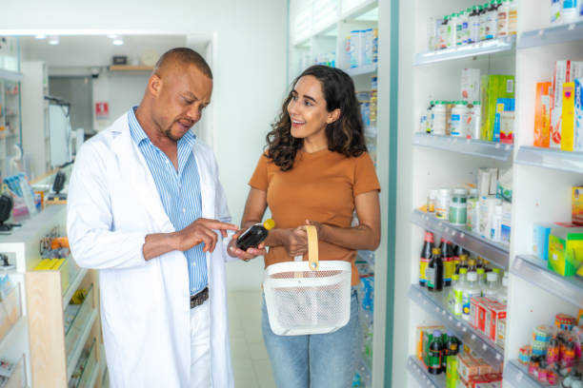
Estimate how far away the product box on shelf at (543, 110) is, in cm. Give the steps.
Edges: (543, 81), (541, 147)
Physical size ≈ 21.6 cm
Apparent size = √((543 - 541)² + (147 - 81)²) = 66 px
Focal length ≈ 590 px
Depth = focal length · physical size / apparent size = 590 · 21.6 / 66 = 193.1 cm
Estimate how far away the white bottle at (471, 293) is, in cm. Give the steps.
Edges: (475, 271), (466, 318)
Physical size ≈ 20.5 cm
Apparent size = √((475 - 466)² + (318 - 271)²) = 48 px
Depth = focal length · physical size / apparent size = 590 · 20.5 / 48 = 252.0 cm
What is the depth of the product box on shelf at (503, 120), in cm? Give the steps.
Edges: (505, 97), (502, 143)
Physical size ≈ 17.5 cm
Apparent size = √((505 - 502)² + (143 - 97)²) = 46 px
Depth = focal length · physical size / apparent size = 590 · 17.5 / 46 = 224.5 cm
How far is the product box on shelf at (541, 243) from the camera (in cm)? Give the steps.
Edges: (545, 224), (542, 260)
Physical size ≈ 12.0 cm
Apparent size = √((545 - 542)² + (260 - 224)²) = 36 px
Depth = focal length · physical size / apparent size = 590 · 12.0 / 36 = 196.7 cm
